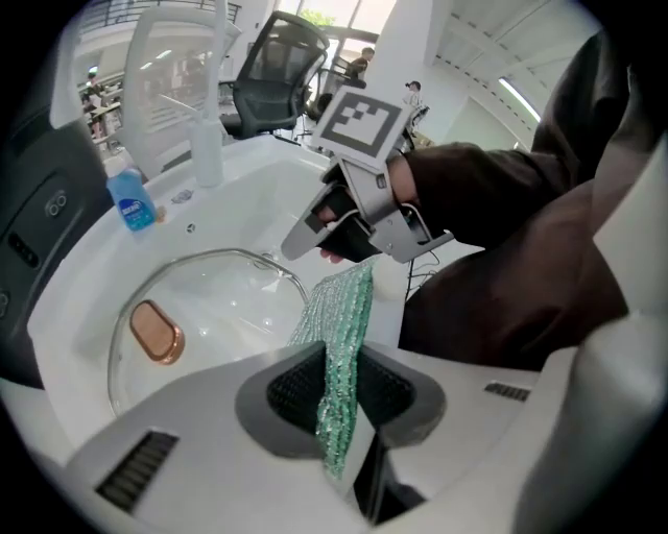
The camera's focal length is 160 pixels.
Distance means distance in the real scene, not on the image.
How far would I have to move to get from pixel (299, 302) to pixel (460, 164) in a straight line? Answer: about 346 mm
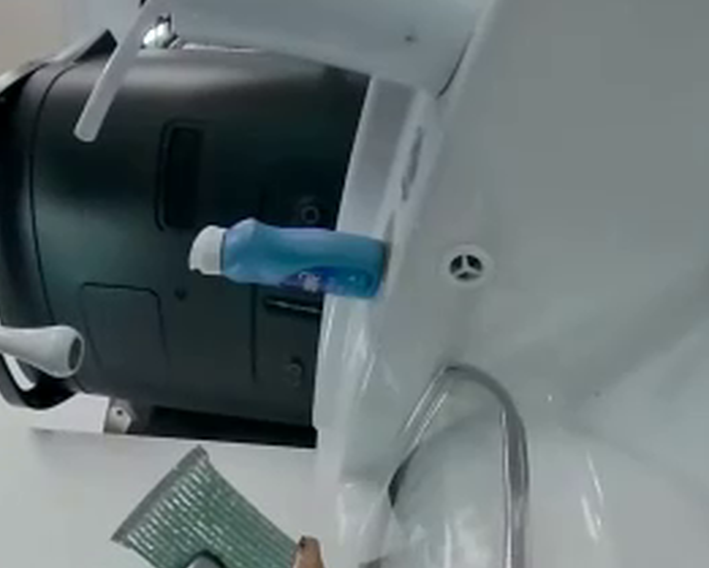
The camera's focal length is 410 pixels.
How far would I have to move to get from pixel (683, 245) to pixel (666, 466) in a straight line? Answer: about 116 mm
